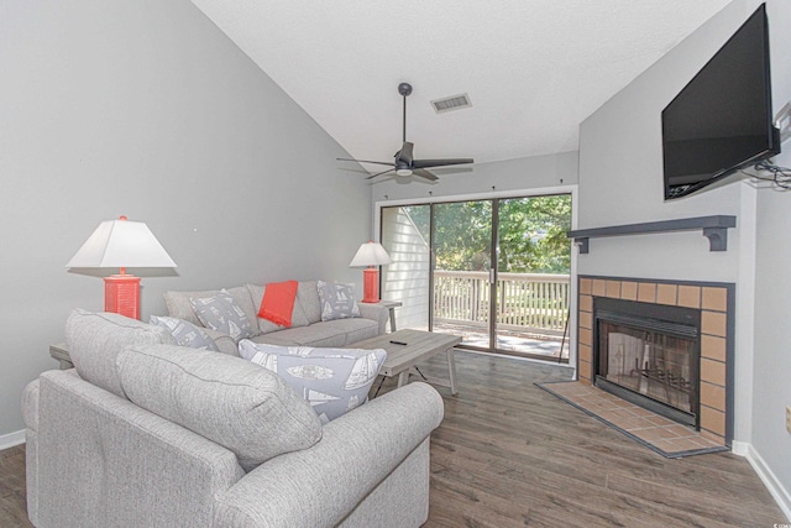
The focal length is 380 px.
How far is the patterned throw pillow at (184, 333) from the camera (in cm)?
181.1
